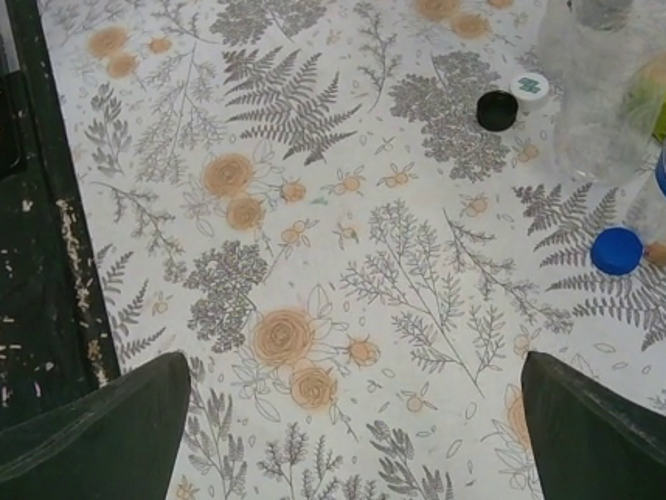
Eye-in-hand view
(1) Is it more than 230 mm from the camera to the point at (399, 205)? Return a boolean.
Solution: True
(2) delta depth the point at (218, 180) vs the point at (638, 458)? In mm, please.
Solution: The range offset of the point at (218, 180) beyond the point at (638, 458) is 393 mm.
(3) Give me the depth of the point at (631, 343). In mm, please.
Solution: The picture puts the point at (631, 343) at a depth of 358 mm.
(4) How far off is the point at (67, 361) from whoever took this picture? In mm, please.
Solution: The distance from the camera to the point at (67, 361) comes out to 425 mm.
(5) Find the distance between the point at (464, 493) and the camera. In mm, please.
Solution: The point at (464, 493) has a depth from the camera of 331 mm.
(6) What depth would a depth sensor at the camera report for the point at (249, 449)? In mm, please.
Solution: The picture puts the point at (249, 449) at a depth of 365 mm.
(7) The point at (399, 205) to the point at (218, 180), how far? In mm, please.
Solution: From the point at (399, 205) to the point at (218, 180) it is 143 mm.
